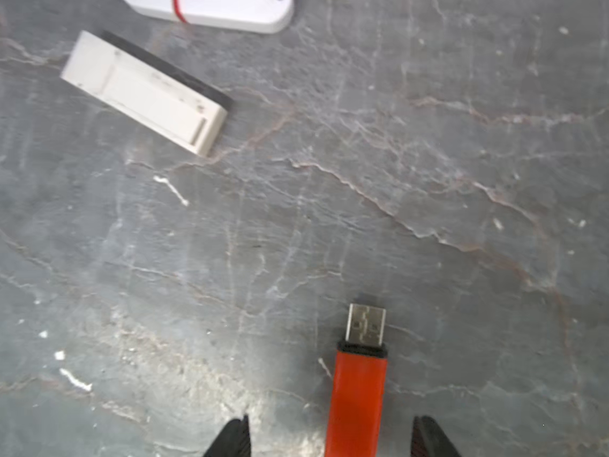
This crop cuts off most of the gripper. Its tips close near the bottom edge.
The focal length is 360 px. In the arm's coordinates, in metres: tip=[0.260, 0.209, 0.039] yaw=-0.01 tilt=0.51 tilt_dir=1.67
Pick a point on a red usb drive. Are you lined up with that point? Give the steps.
Red usb drive: pixel (355, 414)
Spot straight below the gripper: (337, 397)
Gap right in the picture: about 0.006 m
Gap up in the picture: about -0.005 m
Picture right, in the arm's axes = (cos(yaw), sin(yaw)) = (cos(-0.01), sin(-0.01)) = (1.000, -0.010)
Picture up, in the arm's axes = (-sin(yaw), cos(yaw)) = (0.010, 1.000)
Move = gap right * picture right + gap up * picture up = 0.006 * (1.000, -0.010) + (-0.005) * (0.010, 1.000) = (0.006, -0.005) m
Target = tip + move = (0.260, 0.209) + (0.006, -0.005) = (0.266, 0.204) m
Length of the move = sqrt(0.006^2 + (-0.005)^2) = 0.008 m
Lined up (within 0.02 m)? 0.008 < 0.02, so yes
